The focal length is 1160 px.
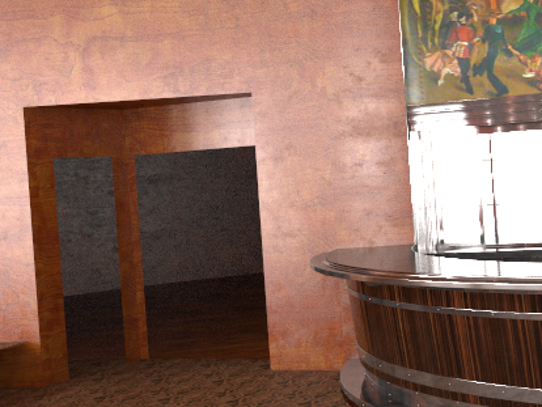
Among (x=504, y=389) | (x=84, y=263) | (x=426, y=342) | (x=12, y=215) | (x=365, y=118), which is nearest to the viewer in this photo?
(x=504, y=389)

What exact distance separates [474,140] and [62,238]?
38.1ft

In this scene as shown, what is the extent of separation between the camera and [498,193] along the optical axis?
965 centimetres

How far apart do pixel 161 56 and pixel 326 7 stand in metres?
1.55

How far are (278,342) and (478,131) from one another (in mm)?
2554

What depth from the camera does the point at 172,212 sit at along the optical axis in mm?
21162

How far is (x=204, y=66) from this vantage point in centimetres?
1032

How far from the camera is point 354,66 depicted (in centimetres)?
984

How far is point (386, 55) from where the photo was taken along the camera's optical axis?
32.1ft

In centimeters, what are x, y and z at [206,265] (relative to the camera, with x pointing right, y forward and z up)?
(-116, 2144, -112)

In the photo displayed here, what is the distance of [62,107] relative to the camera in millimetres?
10851

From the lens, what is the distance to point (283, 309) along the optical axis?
1024 centimetres

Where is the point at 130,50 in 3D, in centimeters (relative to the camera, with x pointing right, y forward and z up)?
(-122, 1037, 134)

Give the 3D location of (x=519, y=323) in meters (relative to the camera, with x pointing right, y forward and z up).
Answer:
(1.42, 6.55, -0.69)

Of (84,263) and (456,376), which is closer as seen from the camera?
(456,376)

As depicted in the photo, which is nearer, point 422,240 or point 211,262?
point 422,240

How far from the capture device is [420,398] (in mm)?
7580

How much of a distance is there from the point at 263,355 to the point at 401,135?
9.73ft

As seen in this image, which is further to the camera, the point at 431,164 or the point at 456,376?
the point at 431,164

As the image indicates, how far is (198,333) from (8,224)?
372cm

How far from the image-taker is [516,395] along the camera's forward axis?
6652mm

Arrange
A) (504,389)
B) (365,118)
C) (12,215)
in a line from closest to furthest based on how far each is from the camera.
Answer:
1. (504,389)
2. (365,118)
3. (12,215)

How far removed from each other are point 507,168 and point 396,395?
2.56 metres
